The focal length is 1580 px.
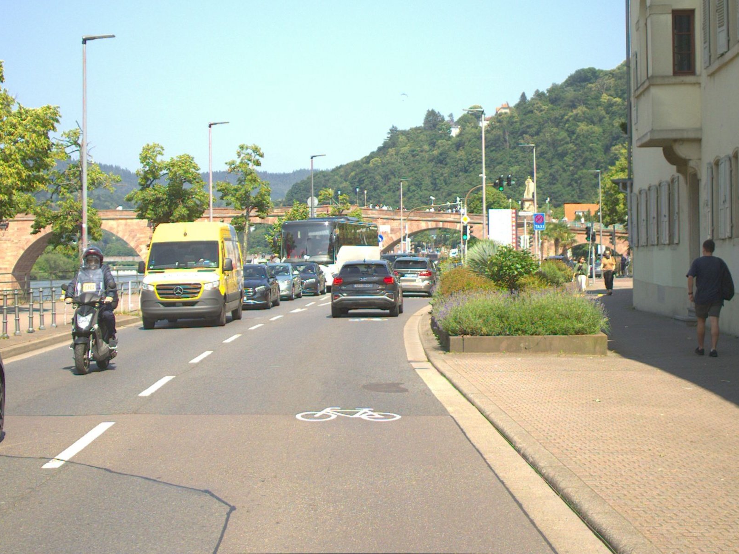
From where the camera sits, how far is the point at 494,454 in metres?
12.3

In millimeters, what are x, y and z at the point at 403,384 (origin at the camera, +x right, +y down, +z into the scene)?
(417, 1305, 19345)

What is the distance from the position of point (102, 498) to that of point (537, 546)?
2829 millimetres

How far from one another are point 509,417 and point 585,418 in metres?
0.71

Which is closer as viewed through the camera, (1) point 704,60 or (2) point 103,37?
(1) point 704,60

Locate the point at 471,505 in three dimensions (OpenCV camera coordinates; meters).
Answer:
(0.63, 1.40, 9.82)

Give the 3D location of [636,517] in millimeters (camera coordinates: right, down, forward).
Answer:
(1523, 1362, 9056)

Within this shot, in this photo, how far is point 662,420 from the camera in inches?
576

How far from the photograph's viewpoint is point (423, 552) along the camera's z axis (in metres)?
8.22

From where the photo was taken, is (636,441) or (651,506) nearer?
(651,506)

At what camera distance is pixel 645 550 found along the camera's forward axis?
8030 millimetres

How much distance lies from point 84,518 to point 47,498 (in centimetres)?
84

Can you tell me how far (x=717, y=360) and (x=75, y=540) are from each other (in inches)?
621

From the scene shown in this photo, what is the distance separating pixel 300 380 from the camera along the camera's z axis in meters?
19.5

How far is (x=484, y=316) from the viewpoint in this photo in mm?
24635

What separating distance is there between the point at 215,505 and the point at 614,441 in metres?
4.33

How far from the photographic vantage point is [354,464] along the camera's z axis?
11.6 meters

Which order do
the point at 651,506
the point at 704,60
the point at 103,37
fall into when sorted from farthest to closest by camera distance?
the point at 103,37
the point at 704,60
the point at 651,506

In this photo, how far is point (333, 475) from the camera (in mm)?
10962

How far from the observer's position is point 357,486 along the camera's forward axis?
34.2 feet

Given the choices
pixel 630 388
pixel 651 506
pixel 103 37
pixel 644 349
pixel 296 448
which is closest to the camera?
pixel 651 506

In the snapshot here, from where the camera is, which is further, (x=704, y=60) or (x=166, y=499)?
(x=704, y=60)

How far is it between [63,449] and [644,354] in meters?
14.2
